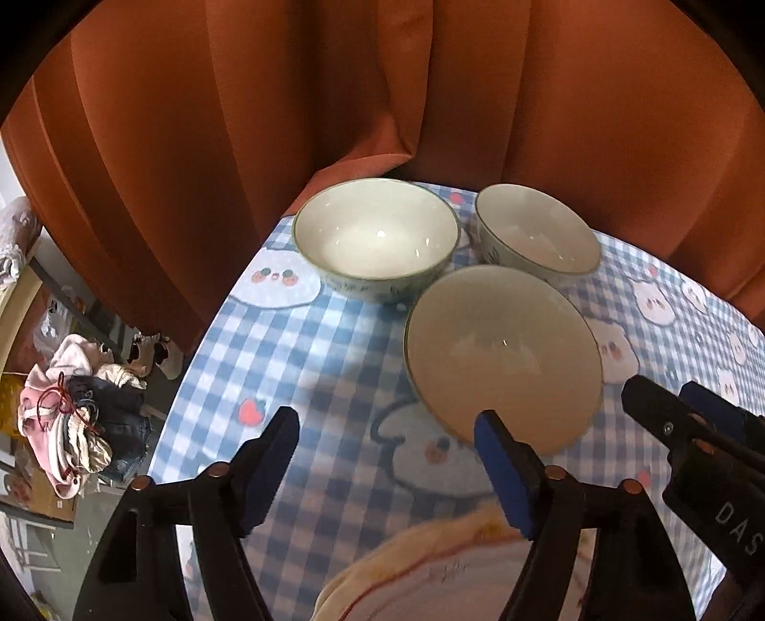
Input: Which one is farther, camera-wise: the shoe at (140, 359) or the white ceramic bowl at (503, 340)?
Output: The shoe.
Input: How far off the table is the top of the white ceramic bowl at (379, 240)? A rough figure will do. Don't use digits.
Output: Seventy-one millimetres.
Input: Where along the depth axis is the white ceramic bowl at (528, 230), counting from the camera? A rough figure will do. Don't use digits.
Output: Two hundred sixty-three millimetres.
